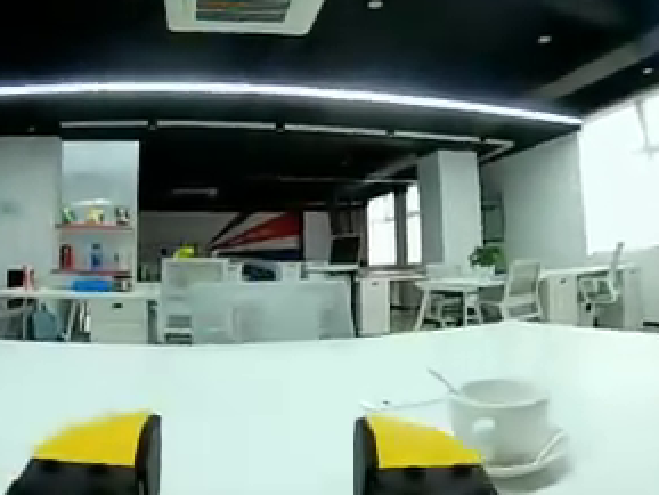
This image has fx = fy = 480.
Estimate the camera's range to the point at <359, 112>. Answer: The camera is 512.9 centimetres from the point at <359, 112>.
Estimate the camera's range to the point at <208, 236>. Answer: The camera is 532.8 centimetres from the point at <208, 236>.
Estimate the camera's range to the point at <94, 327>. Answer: The camera is 289.1 centimetres from the point at <94, 327>.
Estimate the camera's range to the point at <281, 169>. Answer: The camera is 564.8 centimetres from the point at <281, 169>.
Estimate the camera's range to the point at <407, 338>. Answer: The camera is 117.9 centimetres from the point at <407, 338>.
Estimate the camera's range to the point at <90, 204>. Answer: The camera is 373.5 centimetres from the point at <90, 204>.
